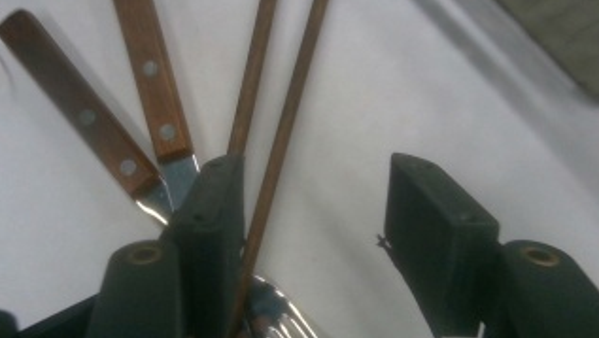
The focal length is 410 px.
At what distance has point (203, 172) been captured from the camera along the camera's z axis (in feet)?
0.306

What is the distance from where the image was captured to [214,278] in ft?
0.241

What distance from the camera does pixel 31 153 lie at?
0.523 feet

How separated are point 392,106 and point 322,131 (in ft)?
0.094

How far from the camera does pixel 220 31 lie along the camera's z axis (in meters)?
0.168

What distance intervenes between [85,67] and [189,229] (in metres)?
0.130

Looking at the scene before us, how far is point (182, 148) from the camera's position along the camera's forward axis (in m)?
0.147

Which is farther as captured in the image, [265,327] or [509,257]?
[265,327]

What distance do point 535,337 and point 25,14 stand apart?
19.9 centimetres

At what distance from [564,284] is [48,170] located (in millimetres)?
169

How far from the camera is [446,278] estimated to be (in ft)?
0.248

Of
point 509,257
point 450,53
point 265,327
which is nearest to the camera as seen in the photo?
point 509,257

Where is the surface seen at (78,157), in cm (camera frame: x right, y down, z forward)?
(-8.8, -0.5, 15.9)

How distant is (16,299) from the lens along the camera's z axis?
0.148 m

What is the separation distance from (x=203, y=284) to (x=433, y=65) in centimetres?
12.9

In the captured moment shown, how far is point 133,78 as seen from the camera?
16.5 cm

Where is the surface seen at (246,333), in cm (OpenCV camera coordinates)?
(-1.8, 5.7, 14.2)

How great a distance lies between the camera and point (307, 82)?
0.535ft

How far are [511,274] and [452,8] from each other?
5.25 inches

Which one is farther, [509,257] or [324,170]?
[324,170]

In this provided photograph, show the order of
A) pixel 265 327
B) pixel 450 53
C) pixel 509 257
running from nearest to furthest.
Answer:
pixel 509 257, pixel 265 327, pixel 450 53

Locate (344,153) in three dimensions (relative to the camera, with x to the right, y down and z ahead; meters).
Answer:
(0.017, -0.006, 0.157)

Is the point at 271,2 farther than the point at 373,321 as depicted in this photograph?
Yes
